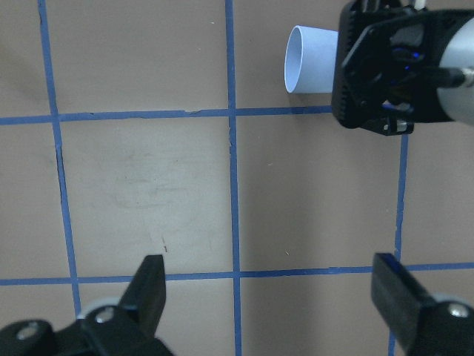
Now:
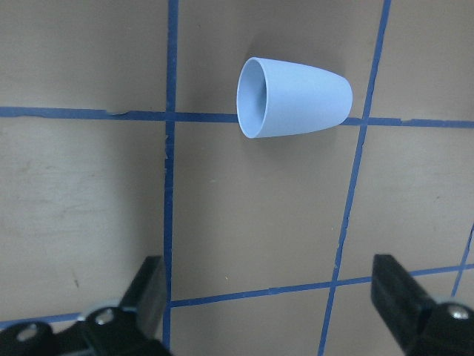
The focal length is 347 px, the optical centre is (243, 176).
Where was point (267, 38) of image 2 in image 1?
hidden
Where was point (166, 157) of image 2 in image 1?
[230, 145]
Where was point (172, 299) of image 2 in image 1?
[241, 269]
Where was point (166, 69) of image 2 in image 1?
[227, 75]
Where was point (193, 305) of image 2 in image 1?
[259, 278]
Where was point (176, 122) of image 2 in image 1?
[237, 117]
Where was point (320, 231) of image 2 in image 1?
[374, 212]
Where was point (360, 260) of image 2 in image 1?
[422, 245]
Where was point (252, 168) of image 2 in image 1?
[303, 152]
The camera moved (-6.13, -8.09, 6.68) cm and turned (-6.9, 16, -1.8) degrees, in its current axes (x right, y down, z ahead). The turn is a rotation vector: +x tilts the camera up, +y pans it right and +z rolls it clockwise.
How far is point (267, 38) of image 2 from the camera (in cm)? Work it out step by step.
Match in image 1: hidden, so can't triangulate
Depth by eye: about 36.8 cm
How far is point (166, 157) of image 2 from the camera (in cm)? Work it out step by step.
Match in image 1: (230, 145)
Lens distortion: small
Corrected for the turn = (230, 145) rotated by (6.9, -16, 1.8) degrees = (130, 97)
Parallax in y = 97 - 157 = -60 px
Pixels from centre = 97 - 176 = -79 px
Depth = (focal length * move down - pixels from centre * move ahead) / parallax = (347 * (-8.09) - (-79) * 6.68) / (-60) = (-2807.23 - (-527.72)) / (-60) = -2279.51 / (-60) = 38.0 cm
